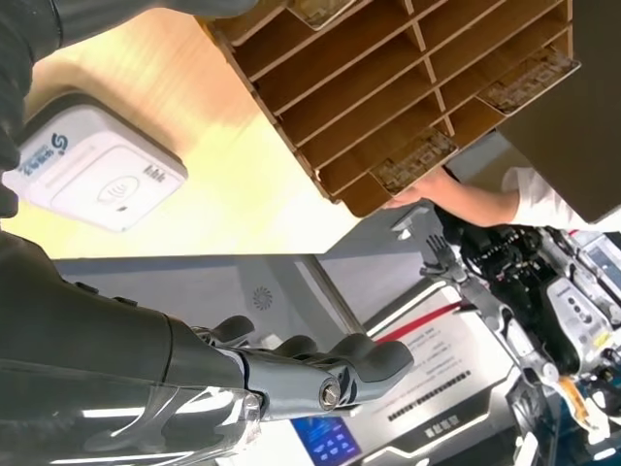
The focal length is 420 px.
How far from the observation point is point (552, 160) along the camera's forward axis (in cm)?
35.3

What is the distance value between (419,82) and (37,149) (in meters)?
0.247

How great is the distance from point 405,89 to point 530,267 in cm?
208.4

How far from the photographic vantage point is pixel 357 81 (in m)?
0.269

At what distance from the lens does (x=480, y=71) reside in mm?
295

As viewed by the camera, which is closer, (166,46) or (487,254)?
(166,46)

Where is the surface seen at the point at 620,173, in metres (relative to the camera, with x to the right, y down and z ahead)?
(0.234, -0.045, 0.319)

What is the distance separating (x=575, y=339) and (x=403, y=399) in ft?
22.638

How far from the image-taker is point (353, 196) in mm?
324

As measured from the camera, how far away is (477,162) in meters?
3.065

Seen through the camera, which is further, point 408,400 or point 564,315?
point 408,400

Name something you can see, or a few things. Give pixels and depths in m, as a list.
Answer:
- card reader (98, 164): 0.286 m

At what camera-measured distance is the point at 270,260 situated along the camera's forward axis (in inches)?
65.85

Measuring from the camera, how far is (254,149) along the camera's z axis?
1.392ft

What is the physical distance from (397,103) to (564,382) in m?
2.064

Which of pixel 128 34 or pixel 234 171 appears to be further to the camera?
pixel 234 171

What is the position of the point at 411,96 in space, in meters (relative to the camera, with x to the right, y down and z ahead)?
(0.067, -0.090, 0.279)

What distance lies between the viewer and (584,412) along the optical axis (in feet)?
6.178
